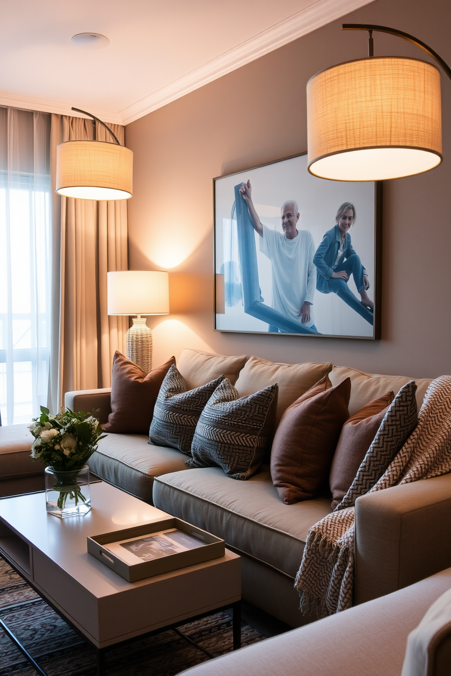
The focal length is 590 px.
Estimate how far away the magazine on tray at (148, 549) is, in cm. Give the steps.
Endpoints: (102, 545), (206, 545)
Real size ≈ 34.0 cm
Apparent size = 206 − 102 = 104 px
Depth = focal length × real size ÷ apparent size = 590 × 34.0 ÷ 104 = 192.9 cm
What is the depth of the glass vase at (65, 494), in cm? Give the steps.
Endpoints: (67, 471), (67, 516)
Real size ≈ 18.0 cm
Apparent size = 516 − 471 = 45 px
Depth = focal length × real size ÷ apparent size = 590 × 18.0 ÷ 45 = 236.0 cm
